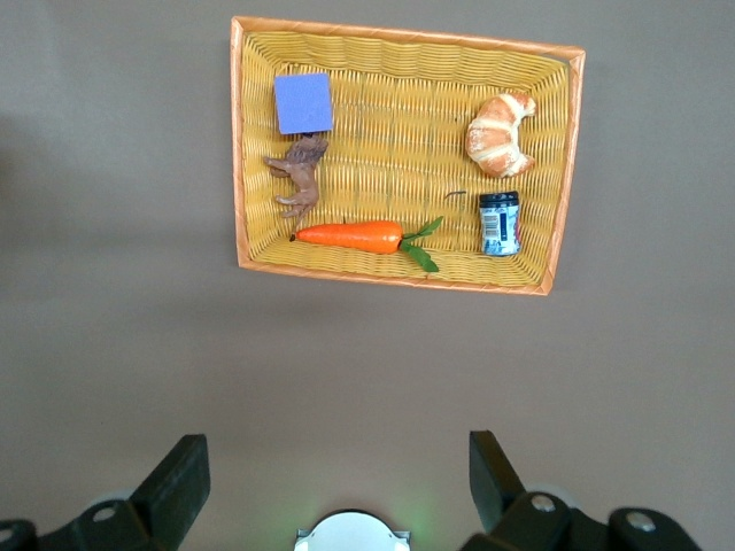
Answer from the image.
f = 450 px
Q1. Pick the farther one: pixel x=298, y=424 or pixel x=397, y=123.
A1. pixel x=298, y=424

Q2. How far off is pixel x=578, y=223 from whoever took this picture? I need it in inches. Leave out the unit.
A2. 23.1

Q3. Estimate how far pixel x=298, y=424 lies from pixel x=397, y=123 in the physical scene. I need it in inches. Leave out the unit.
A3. 17.8

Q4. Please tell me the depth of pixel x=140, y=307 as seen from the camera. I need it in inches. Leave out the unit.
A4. 24.7

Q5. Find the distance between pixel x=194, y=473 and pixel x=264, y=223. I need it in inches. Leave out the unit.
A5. 18.0

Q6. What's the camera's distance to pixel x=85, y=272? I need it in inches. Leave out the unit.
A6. 24.3

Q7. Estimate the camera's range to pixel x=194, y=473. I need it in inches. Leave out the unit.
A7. 5.4

